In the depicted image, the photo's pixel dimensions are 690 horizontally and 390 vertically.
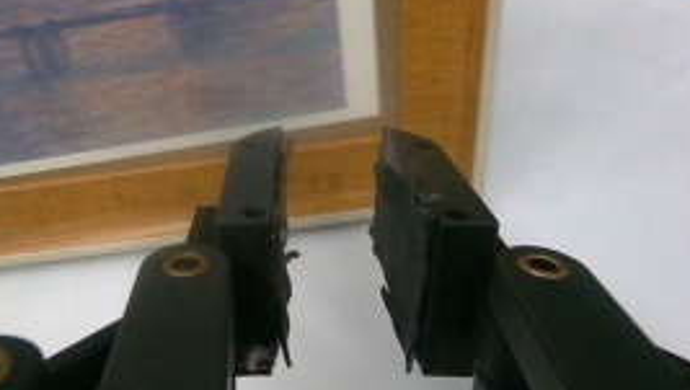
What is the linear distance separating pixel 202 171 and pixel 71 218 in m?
0.048

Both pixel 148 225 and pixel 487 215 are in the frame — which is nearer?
pixel 487 215

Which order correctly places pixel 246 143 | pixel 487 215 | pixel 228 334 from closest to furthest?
1. pixel 228 334
2. pixel 487 215
3. pixel 246 143

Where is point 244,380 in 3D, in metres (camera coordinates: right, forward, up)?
(-0.031, 0.175, -0.057)

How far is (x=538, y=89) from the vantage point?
0.245 m

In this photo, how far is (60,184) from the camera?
17.1 cm

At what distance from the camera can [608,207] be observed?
0.214m

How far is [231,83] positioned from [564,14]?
18.4 cm

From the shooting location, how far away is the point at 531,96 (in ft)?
0.798

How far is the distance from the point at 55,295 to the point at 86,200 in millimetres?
38

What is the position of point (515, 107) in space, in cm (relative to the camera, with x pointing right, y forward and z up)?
(6.9, 23.9, 3.7)

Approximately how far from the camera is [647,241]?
0.207 meters

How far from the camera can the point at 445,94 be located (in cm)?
17.1

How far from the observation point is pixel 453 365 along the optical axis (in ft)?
0.287

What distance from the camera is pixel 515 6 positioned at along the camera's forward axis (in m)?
0.276

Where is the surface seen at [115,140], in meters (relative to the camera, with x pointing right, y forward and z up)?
(-0.071, 0.167, 0.017)

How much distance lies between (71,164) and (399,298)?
12.3 centimetres

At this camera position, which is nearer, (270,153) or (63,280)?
(270,153)

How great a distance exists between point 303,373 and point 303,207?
52 mm

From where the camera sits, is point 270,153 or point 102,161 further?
point 102,161

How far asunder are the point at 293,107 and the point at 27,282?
114 millimetres

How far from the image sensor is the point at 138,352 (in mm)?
57

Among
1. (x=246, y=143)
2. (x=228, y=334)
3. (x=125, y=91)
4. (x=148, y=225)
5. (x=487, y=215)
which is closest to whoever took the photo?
(x=228, y=334)
